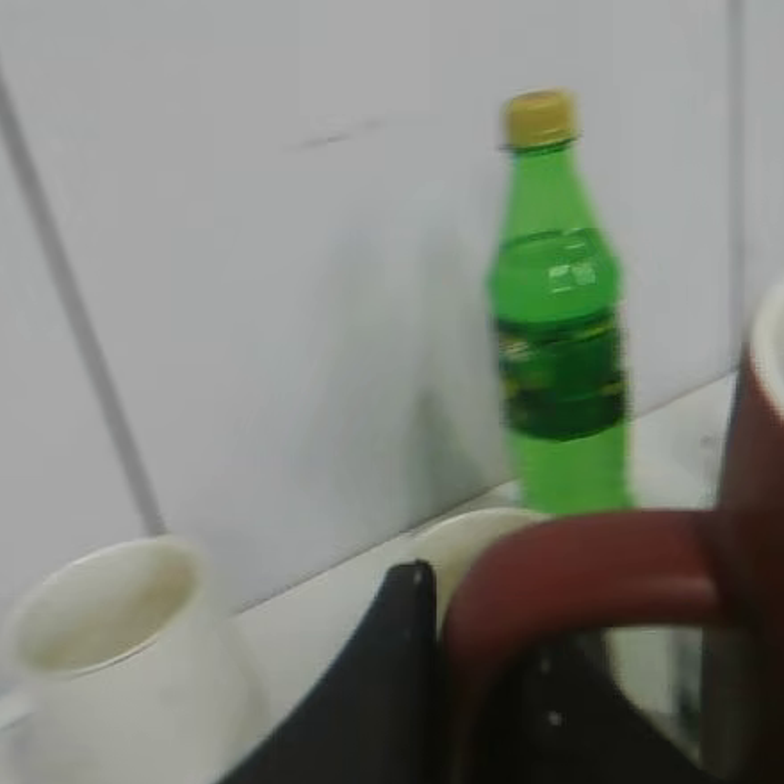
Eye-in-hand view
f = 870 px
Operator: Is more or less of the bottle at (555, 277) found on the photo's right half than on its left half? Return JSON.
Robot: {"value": "more"}
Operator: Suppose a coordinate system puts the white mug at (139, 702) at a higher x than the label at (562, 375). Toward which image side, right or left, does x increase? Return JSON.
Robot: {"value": "left"}
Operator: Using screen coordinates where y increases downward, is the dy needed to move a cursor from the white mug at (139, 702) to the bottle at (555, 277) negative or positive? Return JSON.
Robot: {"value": "negative"}
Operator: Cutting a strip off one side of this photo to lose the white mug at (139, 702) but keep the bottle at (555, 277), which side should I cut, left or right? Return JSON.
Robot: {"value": "left"}
